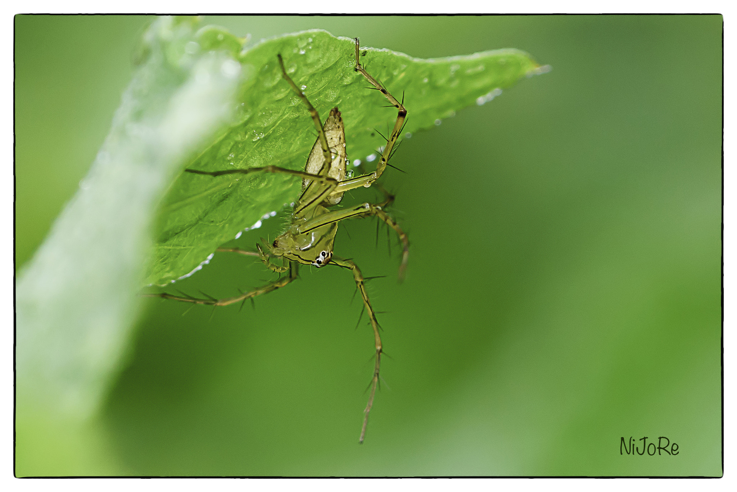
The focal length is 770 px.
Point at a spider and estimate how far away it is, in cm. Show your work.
Pixel: (318, 211)
Endpoints: (357, 37), (360, 442)
Span in the image = √((360 − 357)² + (442 − 37)²) = 405 px
Actual span ≈ 2.2 cm
Depth = focal length × actual span ÷ span in the image = 770 × 2.2 ÷ 405 = 4.2 cm
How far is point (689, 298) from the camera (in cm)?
5.1
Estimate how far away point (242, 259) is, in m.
0.049
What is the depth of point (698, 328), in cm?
5.0
